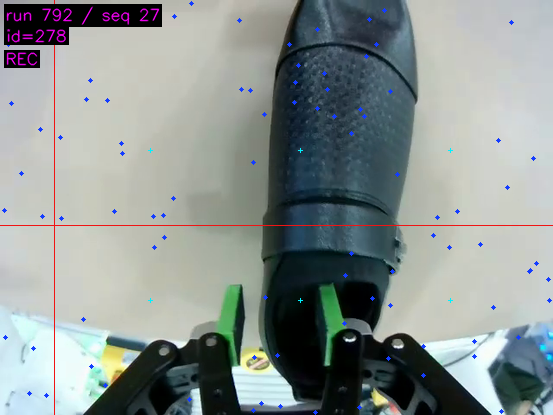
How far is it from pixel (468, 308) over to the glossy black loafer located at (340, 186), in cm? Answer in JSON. {"value_cm": 26.4}
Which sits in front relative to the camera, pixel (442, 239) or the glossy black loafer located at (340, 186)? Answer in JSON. {"value": "glossy black loafer located at (340, 186)"}
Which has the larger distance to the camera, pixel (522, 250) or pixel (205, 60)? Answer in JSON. {"value": "pixel (522, 250)"}
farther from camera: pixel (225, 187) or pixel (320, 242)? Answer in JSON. {"value": "pixel (225, 187)"}
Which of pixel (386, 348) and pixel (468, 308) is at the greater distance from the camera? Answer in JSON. {"value": "pixel (468, 308)"}
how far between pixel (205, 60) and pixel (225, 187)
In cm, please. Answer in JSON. {"value_cm": 8.6}
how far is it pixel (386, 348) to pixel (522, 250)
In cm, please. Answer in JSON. {"value_cm": 27.7}
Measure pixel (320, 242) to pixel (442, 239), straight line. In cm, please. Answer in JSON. {"value_cm": 17.3}
